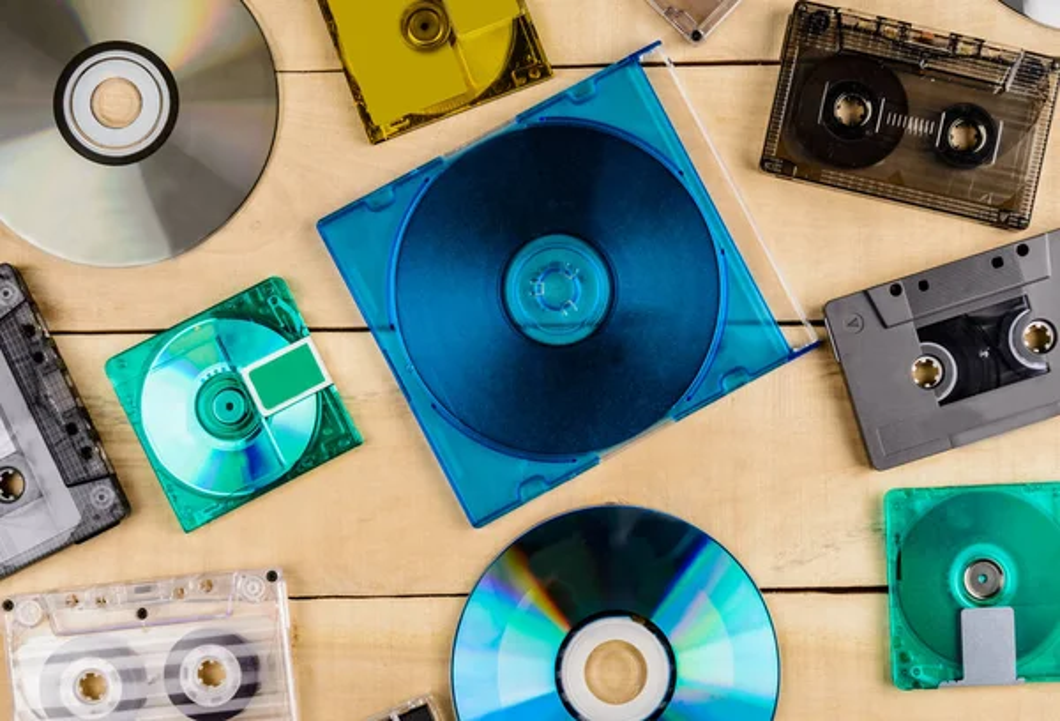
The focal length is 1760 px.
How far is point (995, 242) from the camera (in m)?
0.648
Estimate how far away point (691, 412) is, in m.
0.647
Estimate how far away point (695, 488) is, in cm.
65.1
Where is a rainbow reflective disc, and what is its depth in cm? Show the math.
Location: (219, 410)
Opposite edges: (184, 331), (257, 490)
Size in pixels = sqrt((257 - 184)^2 + (490 - 331)^2) = 175 px
Physical size ≈ 6.4 cm
Distance from the camera = focal length * physical size / size in pixels = 1760 * 6.4 / 175 = 64.4 cm
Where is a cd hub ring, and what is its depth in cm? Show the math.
Location: (129, 128)
Opposite edges: (59, 128), (174, 80)
Size in pixels = sqrt((174 - 59)^2 + (128 - 80)^2) = 125 px
Physical size ≈ 4.6 cm
Distance from the camera = focal length * physical size / size in pixels = 1760 * 4.6 / 125 = 64.8 cm
